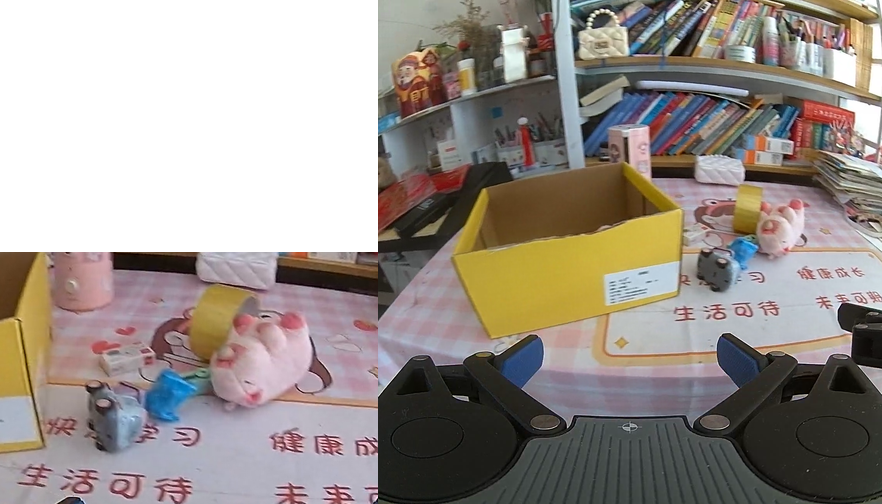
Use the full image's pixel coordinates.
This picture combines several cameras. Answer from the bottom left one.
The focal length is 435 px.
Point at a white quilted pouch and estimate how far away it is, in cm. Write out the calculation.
Position in the image: (238, 263)
Endpoints: (197, 256), (277, 268)
Size in the image = sqrt((277 - 197)**2 + (268 - 256)**2) = 81 px
Physical size ~ 12.4 cm
Distance = focal length * physical size / size in the image = 435 * 12.4 / 81 = 66.6 cm
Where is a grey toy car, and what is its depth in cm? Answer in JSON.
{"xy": [115, 416], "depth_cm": 32.1}
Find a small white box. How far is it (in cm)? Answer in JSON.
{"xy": [127, 358], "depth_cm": 43.6}
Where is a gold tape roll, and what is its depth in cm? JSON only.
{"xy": [219, 320], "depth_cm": 41.9}
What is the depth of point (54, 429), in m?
0.356
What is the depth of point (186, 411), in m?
0.394
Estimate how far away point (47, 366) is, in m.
0.419
